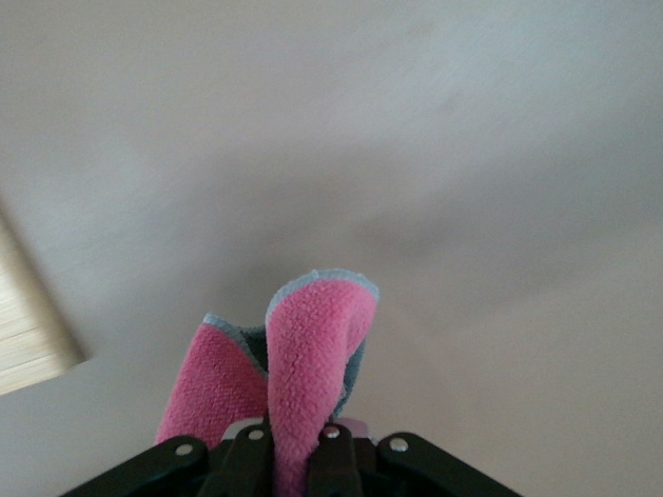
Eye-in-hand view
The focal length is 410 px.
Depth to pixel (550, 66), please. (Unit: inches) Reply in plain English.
The depth of pixel (550, 66) is 9.6 inches.
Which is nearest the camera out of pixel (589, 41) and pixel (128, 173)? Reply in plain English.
Looking at pixel (589, 41) and pixel (128, 173), what sits nearer the lens is pixel (589, 41).
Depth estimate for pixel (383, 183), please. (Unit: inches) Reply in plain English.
From the look of it, pixel (383, 183) is 10.6 inches from the camera.
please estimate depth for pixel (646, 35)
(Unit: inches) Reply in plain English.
The depth of pixel (646, 35) is 9.3 inches.
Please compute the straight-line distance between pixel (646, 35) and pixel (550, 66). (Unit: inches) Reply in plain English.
A straight line from pixel (646, 35) to pixel (550, 66) would be 2.1 inches long.
